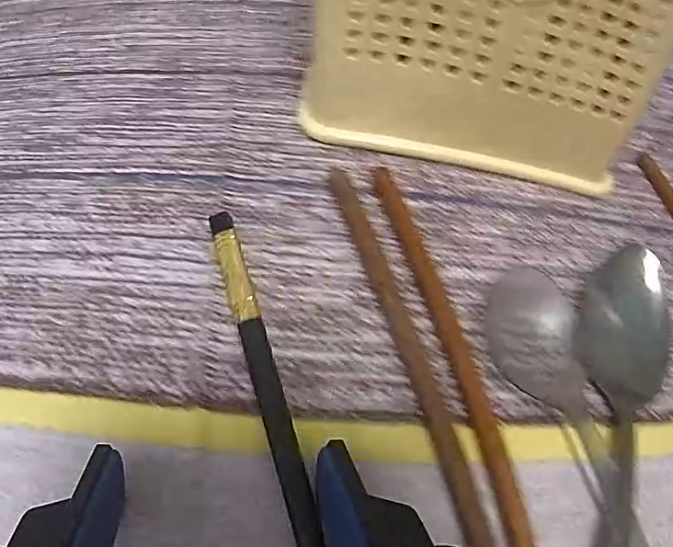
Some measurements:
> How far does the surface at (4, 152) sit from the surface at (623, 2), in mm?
231 millimetres
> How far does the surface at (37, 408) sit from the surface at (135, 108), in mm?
136 millimetres
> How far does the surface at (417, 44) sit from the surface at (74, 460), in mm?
163 millimetres
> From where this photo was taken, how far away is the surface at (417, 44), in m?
0.179 metres
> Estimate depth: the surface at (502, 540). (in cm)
12.1 centimetres
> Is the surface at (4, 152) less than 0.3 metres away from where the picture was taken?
yes
